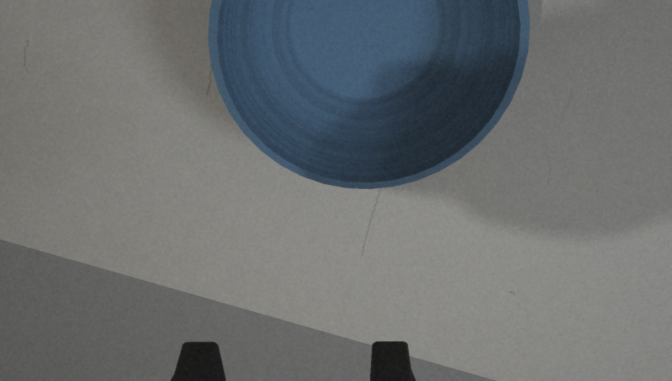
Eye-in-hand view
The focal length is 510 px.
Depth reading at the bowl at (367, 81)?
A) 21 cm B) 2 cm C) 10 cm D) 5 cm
A
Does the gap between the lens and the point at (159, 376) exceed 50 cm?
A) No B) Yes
A
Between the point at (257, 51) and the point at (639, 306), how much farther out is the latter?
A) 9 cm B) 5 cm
A
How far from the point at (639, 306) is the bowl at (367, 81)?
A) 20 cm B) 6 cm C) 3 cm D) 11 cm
A
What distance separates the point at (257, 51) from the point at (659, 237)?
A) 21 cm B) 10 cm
A
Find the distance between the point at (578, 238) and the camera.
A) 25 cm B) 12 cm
A
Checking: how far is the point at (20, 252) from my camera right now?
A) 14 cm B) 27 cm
B
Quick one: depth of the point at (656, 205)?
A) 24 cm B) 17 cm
A
